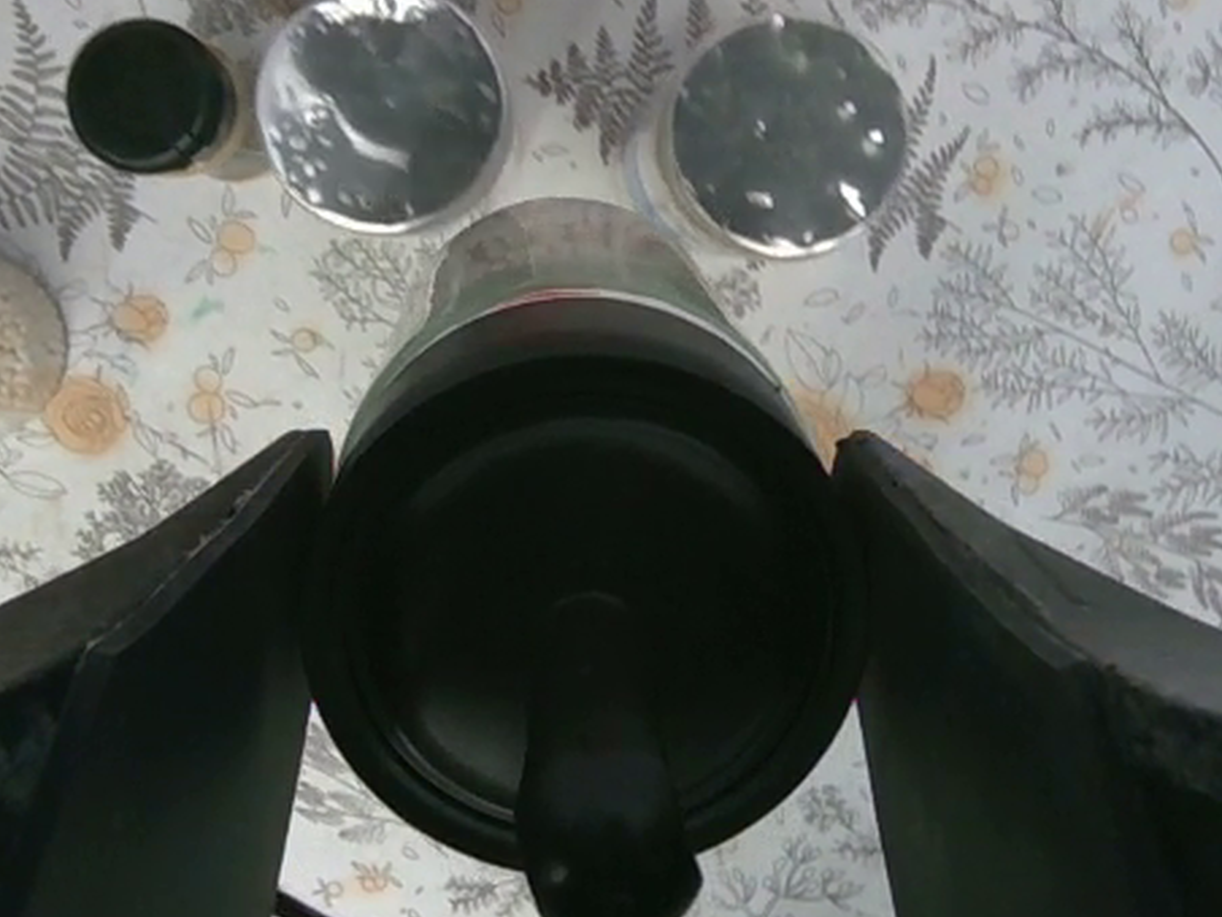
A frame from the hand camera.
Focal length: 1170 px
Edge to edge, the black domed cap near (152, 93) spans 1.6 in.
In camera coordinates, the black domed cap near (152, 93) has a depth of 12.0 in.
